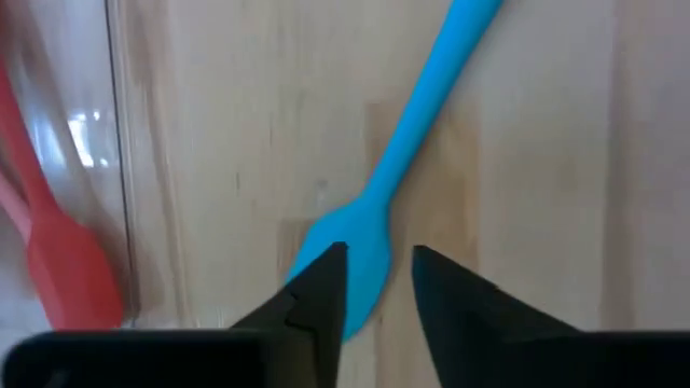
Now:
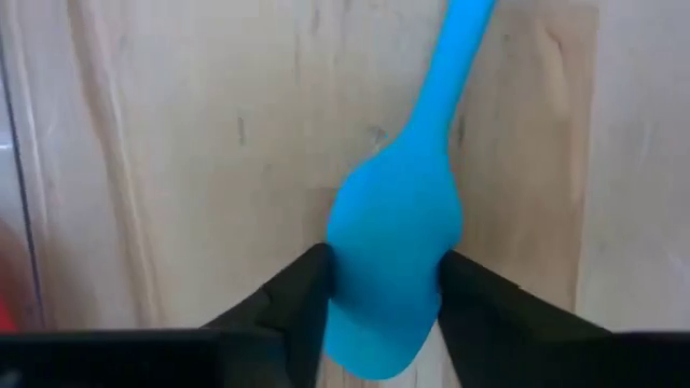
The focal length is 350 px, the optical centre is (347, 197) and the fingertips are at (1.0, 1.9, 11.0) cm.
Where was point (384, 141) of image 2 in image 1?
[330, 192]
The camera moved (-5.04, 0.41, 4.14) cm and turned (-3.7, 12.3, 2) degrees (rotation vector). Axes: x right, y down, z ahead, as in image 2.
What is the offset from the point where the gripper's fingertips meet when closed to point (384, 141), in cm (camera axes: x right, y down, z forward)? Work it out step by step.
In image 1: (330, 192)
Lens distortion: small
Without the rotation = (330, 192) rotated by (3.7, -12.3, -2) degrees = (252, 171)
Parallax in x = 252 − 384 = -132 px
Pixels from centre = 252 − 347 = -95 px
Depth = (focal length × move right − pixels from centre × move ahead) ÷ parallax = (350 × (-5.04) − (-95) × 4.14) ÷ (-132) = (-1764 − (-393.3)) ÷ (-132) = -1370.7 ÷ (-132) = 10.4 cm
Right of the camera = (x − centre x) × depth ÷ focal length = (384 − 347) × 10.4 ÷ 350 = 1.1 cm
Down from the camera = (y − centre y) × depth ÷ focal length = (141 − 197) × 10.4 ÷ 350 = -1.7 cm
From the fingertips = (right, down, depth) − fingertips = (1.1, -1.7, 10.4) − (1.0, 1.9, 11.0) = (0.1, -3.6, -0.6) cm
Is that point where the fingertips would close? no
